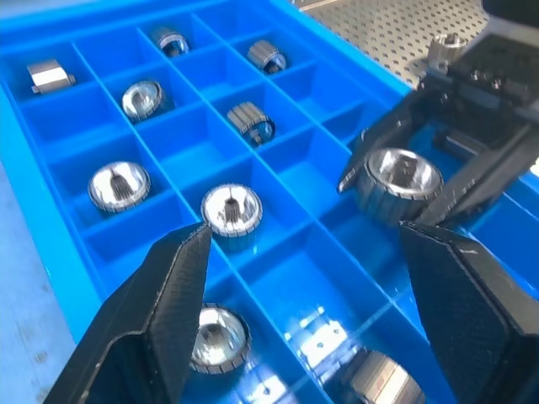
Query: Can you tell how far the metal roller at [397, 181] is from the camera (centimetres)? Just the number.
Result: 15.0
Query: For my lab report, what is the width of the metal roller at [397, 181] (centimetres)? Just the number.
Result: 3.0
